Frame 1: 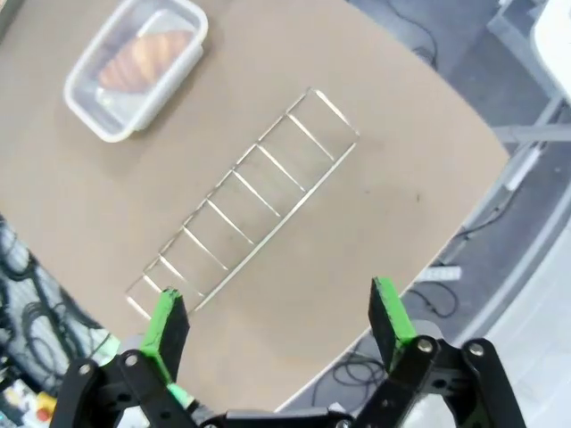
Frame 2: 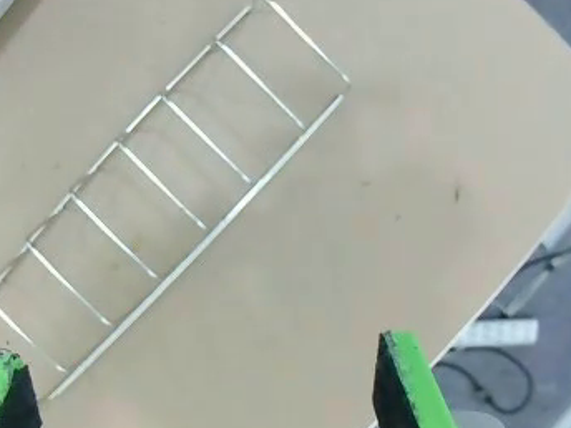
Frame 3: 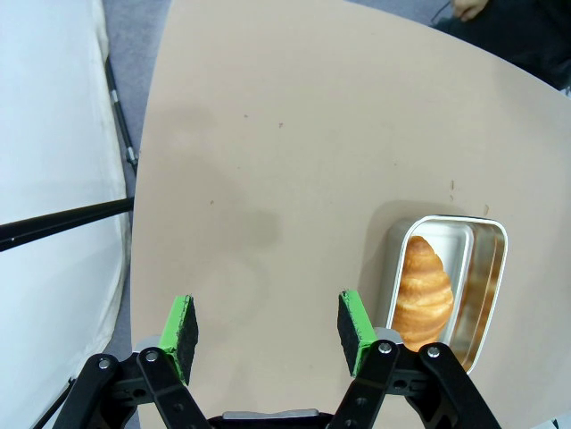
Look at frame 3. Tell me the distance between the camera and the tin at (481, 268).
The depth of the tin at (481, 268) is 12.1 in.
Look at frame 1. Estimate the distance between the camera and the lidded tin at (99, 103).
The camera is separated from the lidded tin at (99, 103) by 16.0 in.
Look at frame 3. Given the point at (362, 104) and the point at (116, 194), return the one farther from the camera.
Of the point at (362, 104) and the point at (116, 194), the one farther from the camera is the point at (116, 194).
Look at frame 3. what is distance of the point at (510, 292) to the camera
The point at (510, 292) appears at a camera distance of 13.3 in.
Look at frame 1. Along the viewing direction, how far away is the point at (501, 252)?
The estimated depth of the point at (501, 252) from the camera is 52.3 in.
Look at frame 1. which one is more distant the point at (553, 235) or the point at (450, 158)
Comparing how far the point at (553, 235) and the point at (450, 158) are from the camera, the farther is the point at (553, 235).
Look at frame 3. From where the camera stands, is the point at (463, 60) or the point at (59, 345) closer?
Between the point at (463, 60) and the point at (59, 345), the one more in the foreground is the point at (463, 60).
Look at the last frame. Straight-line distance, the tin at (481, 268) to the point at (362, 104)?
The Euclidean distance from the tin at (481, 268) to the point at (362, 104) measures 8.6 in.
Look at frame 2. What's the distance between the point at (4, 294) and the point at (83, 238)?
In the real scene, the point at (4, 294) and the point at (83, 238) are separated by 3.1 in, point to point.
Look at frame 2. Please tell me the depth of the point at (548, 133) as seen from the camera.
The distance from the camera to the point at (548, 133) is 16.5 in.
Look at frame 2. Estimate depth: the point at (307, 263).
The depth of the point at (307, 263) is 16.5 in.
